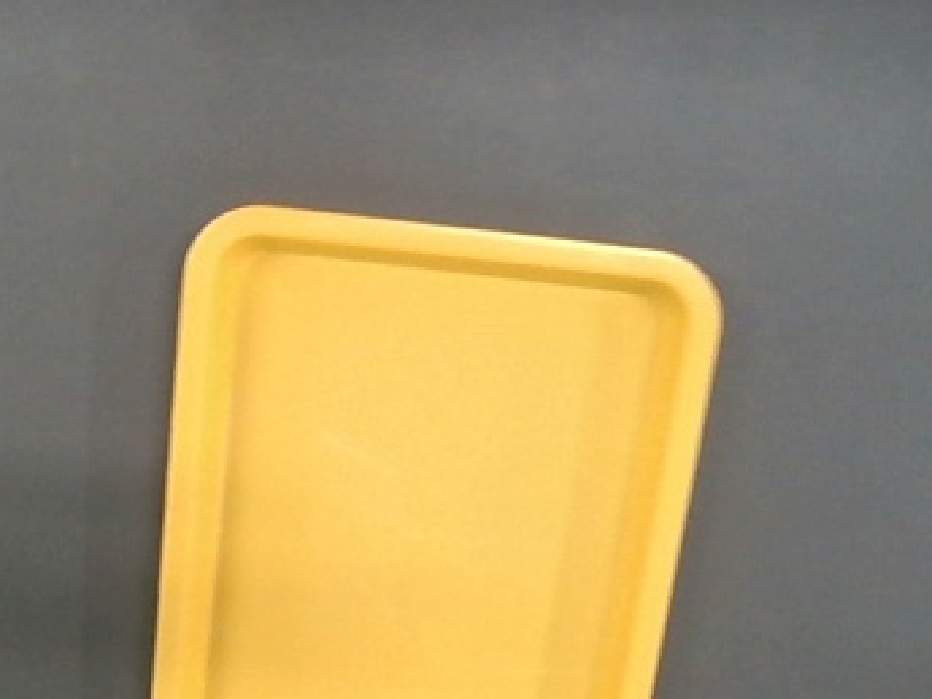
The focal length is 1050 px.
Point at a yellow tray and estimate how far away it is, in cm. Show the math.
Position in the image: (436, 425)
Endpoints: (169, 501), (676, 560)
Size in pixels = √((676 − 169)² + (560 − 501)²) = 510 px
True size ≈ 26.3 cm
Distance from the camera = focal length × true size ÷ size in pixels = 1050 × 26.3 ÷ 510 = 54.1 cm
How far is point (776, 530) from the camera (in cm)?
55.9
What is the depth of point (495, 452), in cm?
55.7
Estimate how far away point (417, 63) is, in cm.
51.9
